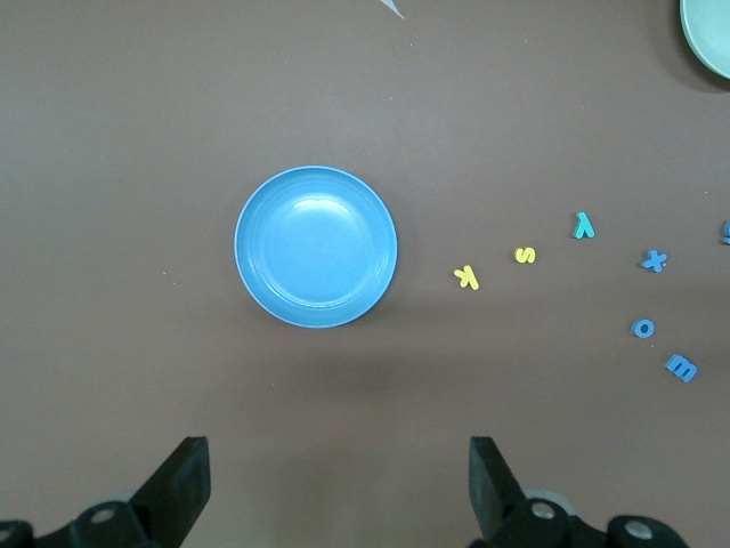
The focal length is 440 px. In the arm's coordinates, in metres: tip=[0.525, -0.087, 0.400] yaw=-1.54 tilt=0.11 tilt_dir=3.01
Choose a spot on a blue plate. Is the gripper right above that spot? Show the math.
Blue plate: pixel (315, 244)
Where the gripper would land: (366, 266)
Offset right in the image ≈ -0.063 m
Offset up in the image ≈ 0.029 m
Image right, in the arm's axes = (cos(yaw), sin(yaw)) = (cos(-1.54), sin(-1.54)) = (0.031, -1.000)
Image up, in the arm's axes = (-sin(yaw), cos(yaw)) = (1.000, 0.031)
Move = offset right × image right + offset up × image up = -0.063 × (0.031, -1.000) + 0.029 × (1.000, 0.031) = (0.027, 0.064) m
New position = tip + move = (0.525, -0.087) + (0.027, 0.064) = (0.552, -0.023) m
Length of the move = √(0.027² + 0.064²) = 0.069 m
Lined up (within 0.02 m)? 0.069 ≥ 0.02, so no
